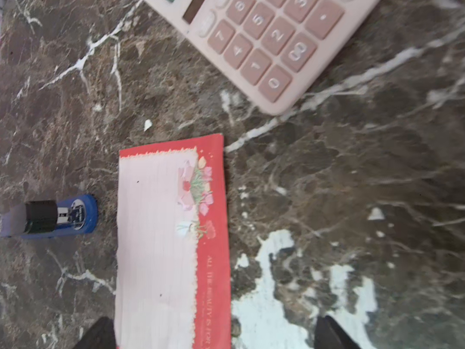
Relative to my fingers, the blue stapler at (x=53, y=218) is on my left.
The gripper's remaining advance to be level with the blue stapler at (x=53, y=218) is 147 millimeters.
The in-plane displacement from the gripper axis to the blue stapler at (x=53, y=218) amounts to 143 millimeters left and 87 millimeters down.
